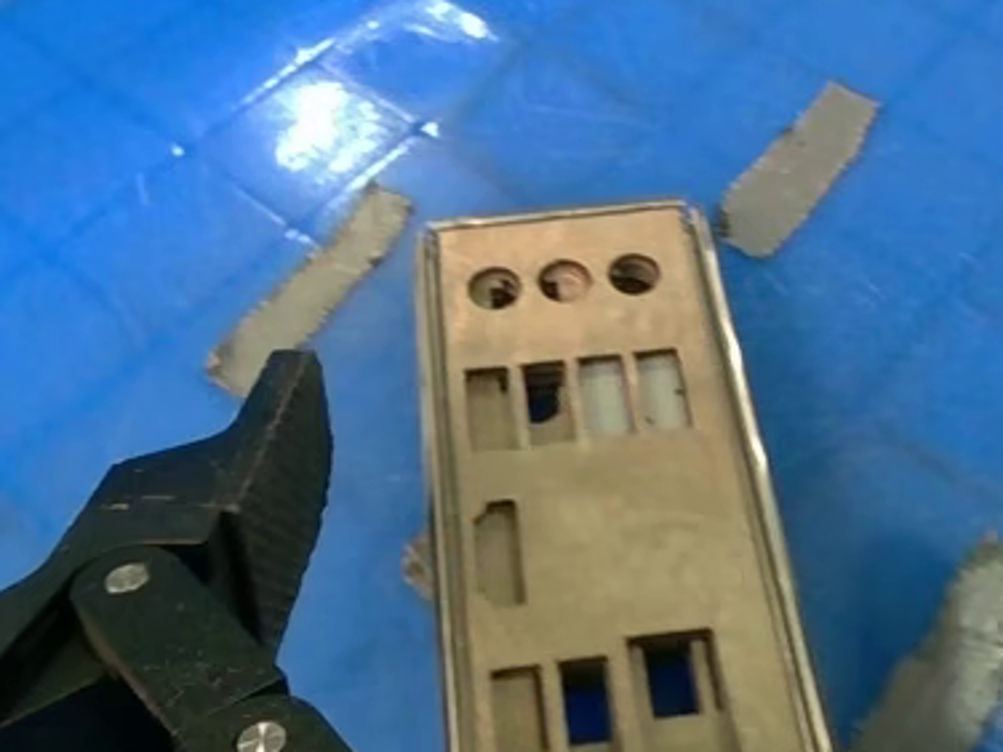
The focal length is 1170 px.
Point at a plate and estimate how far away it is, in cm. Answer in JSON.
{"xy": [612, 545], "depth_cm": 15.1}
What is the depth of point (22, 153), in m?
0.214
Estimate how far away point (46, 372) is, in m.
0.187
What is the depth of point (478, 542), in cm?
15.4
